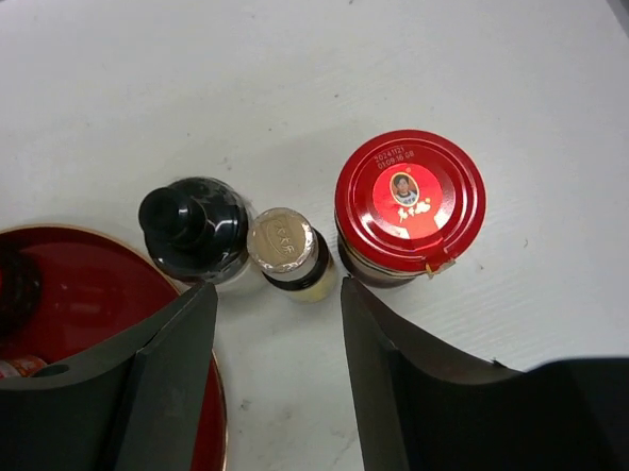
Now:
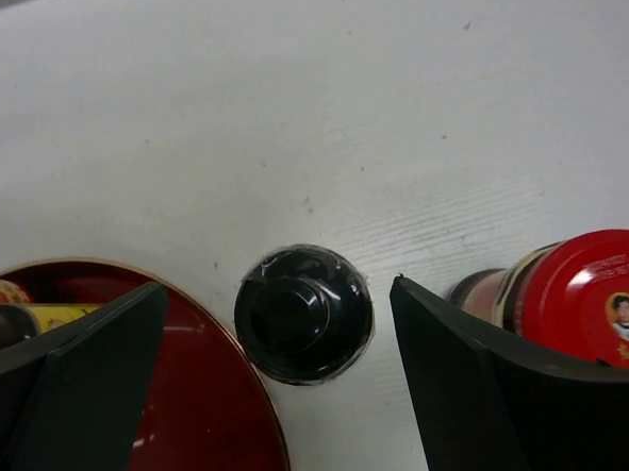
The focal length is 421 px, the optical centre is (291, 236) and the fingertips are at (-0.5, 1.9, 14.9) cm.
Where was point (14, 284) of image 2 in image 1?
out of view
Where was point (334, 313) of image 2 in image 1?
[212, 221]
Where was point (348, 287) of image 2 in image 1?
[225, 202]
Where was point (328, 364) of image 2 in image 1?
[213, 261]
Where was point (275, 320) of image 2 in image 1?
[157, 218]
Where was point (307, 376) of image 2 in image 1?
[200, 273]
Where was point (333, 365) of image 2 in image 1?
[215, 261]
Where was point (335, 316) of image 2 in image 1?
[214, 224]
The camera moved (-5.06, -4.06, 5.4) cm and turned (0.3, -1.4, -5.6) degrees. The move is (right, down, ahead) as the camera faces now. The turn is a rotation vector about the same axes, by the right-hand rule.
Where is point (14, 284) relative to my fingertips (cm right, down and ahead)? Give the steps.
Match in image 1: out of view, so can't triangulate
Depth ≈ 25.8 cm
Right of the camera ≈ -17.2 cm
Down from the camera ≈ 3.0 cm
Offset = (right, down, depth) − fingertips = (-17.2, 3.0, 25.8) − (-0.5, 1.9, 14.9) = (-16.7, 1.1, 10.9) cm
Between the fingers? no
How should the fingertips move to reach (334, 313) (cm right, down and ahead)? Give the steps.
Match in image 1: (212, 221)
Lens distortion: small
Corrected for the turn = (212, 221) rotated by (-0.3, 1.4, 5.6) degrees = (224, 216)
Parallax in x = 224 − 334 = -110 px
Pixels from centre = 224 − 291 = -67 px
Depth = (focal length × move right − pixels from centre × move ahead) / parallax = (421 × (-5.06) − (-67) × 5.4) / (-110) = (-2130.26 − (-361.8)) / (-110) = -1768.46 / (-110) = 16.1 cm
Right of the camera = (x − centre x) × depth / focal length = (334 − 291) × 16.1 / 421 = 1.6 cm
Down from the camera = (y − centre y) × depth / focal length = (313 − 236) × 16.1 / 421 = 2.9 cm
Offset = (right, down, depth) − fingertips = (1.6, 2.9, 16.1) − (-0.5, 1.9, 14.9) = (2.1, 1.0, 1.2) cm
Between the fingers? maybe
